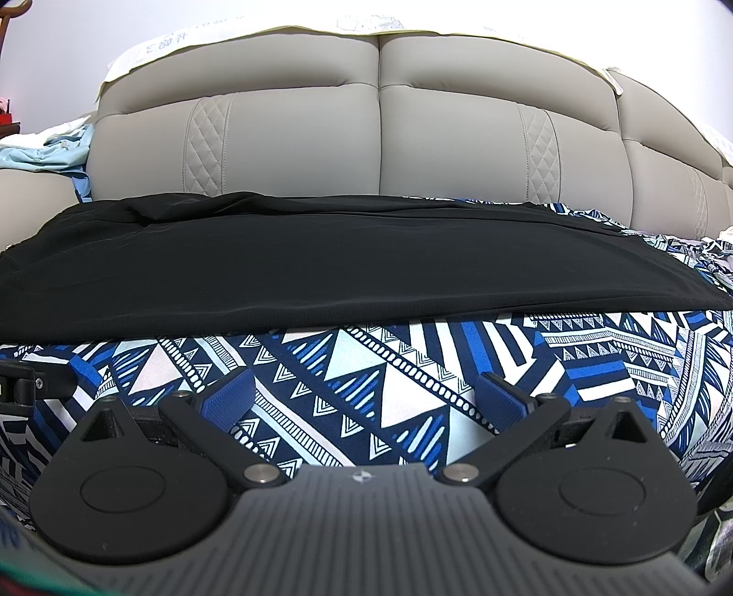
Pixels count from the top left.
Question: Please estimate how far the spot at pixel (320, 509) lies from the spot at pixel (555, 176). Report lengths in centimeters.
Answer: Around 66.4 centimeters.

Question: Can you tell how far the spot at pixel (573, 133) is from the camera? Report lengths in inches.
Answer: Estimated at 21.2 inches.

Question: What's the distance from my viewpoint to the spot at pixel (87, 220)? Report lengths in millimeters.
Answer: The spot at pixel (87, 220) sits about 273 millimeters away.

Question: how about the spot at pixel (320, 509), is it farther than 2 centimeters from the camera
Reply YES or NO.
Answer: YES

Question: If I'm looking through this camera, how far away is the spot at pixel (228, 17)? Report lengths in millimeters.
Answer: About 515 millimeters from the camera.

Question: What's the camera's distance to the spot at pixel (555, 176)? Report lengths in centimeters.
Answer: Close to 54.1 centimeters.

